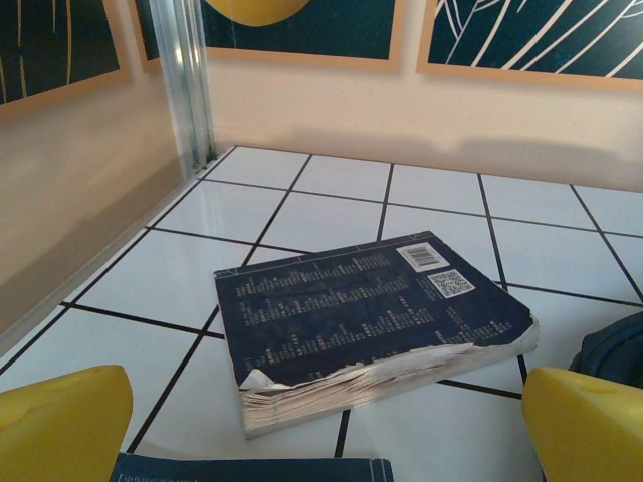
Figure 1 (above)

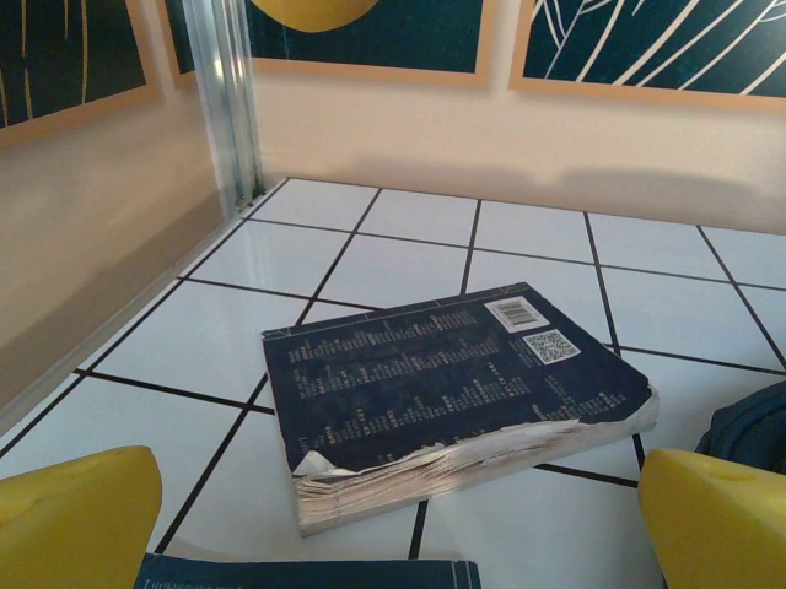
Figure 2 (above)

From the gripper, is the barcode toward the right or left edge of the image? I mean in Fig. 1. right
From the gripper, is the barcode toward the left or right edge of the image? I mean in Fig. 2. right
